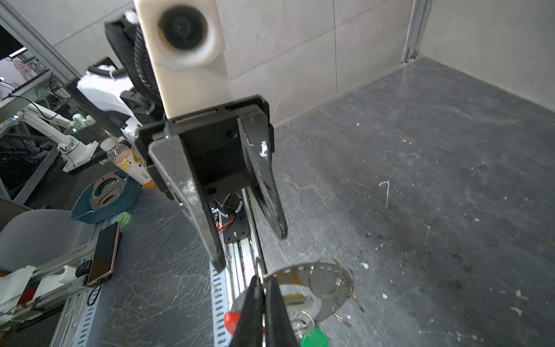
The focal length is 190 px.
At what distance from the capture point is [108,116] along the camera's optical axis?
1.271 ft

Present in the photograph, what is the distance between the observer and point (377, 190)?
45.1 centimetres

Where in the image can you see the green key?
(314,337)

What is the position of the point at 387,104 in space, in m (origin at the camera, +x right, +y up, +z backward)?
(0.375, 0.198, -0.594)

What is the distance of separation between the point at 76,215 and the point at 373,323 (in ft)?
3.08

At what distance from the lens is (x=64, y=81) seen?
510 mm

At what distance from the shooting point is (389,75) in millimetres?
669

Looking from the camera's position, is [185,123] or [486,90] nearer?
[185,123]

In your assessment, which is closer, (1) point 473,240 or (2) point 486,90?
(1) point 473,240

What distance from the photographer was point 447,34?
596 millimetres

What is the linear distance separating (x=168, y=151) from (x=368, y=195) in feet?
1.48

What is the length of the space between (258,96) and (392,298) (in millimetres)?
388

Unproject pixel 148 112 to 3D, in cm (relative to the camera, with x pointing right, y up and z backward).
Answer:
(-13.7, 6.7, -22.8)

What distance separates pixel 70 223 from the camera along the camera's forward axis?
2.791ft

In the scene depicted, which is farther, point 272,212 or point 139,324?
point 139,324

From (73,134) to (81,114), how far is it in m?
0.11

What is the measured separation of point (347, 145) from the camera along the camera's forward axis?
0.56m

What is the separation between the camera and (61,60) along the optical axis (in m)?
0.49
